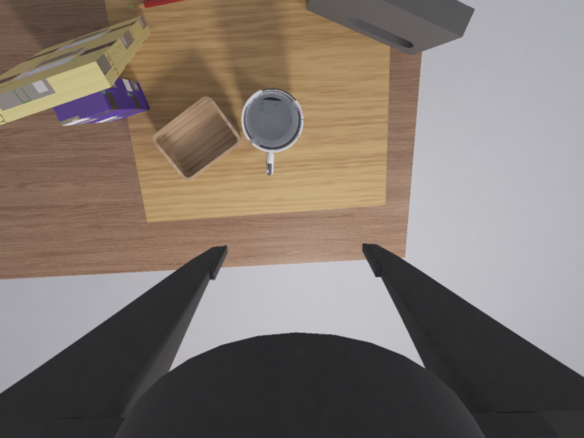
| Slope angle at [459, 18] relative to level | 0 degrees |
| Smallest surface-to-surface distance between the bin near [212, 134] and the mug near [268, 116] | 1.4 centimetres |
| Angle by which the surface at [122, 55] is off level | 90 degrees |
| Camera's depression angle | 72 degrees |
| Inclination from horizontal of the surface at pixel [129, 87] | 90 degrees |
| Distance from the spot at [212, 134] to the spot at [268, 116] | 9.4 centimetres |
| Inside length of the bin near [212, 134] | 10.0 centimetres |
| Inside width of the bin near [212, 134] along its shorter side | 7.5 centimetres |
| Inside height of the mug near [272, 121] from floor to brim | 9.2 centimetres |
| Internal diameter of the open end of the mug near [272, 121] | 7.8 centimetres |
